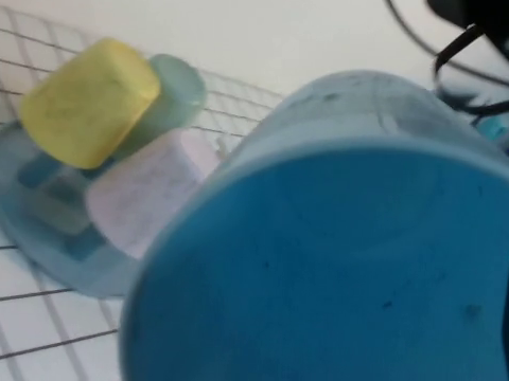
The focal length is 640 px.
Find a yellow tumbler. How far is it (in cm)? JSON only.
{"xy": [81, 111], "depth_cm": 44.9}
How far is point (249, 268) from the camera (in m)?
0.168
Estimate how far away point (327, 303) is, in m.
0.178
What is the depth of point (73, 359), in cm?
46.7
